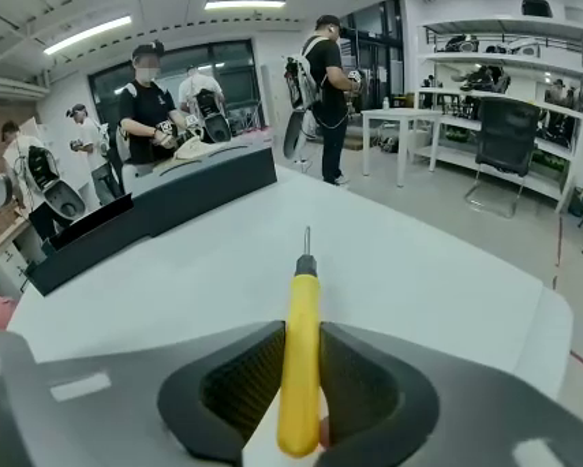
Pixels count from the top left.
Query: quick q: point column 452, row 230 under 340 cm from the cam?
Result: Yep
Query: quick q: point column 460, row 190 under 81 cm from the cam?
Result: Nope
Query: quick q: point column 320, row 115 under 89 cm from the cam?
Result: Nope
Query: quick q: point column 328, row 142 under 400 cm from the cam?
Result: Yep
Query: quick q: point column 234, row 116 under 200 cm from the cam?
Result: Nope
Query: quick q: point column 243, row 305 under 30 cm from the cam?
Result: Yep
